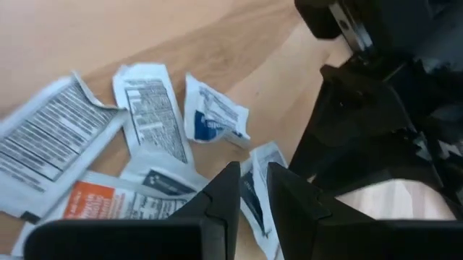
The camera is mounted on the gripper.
How much farther forward along the tool axis is the thin white packet near (142, 85) than the fingertips, in cm? Tell me briefly.
Approximately 2.1 centimetres.

From the jaws, how far left or right is the thin white packet near (142, 85), in cm? Tell me briefly.
About 5.5 centimetres to the left, I think.

In the wrist image, what vertical offset does the thin white packet near (142, 85) have from the end effector's pointing axis, in cm? Answer in a sentence.
I'd say 3.6 centimetres up.

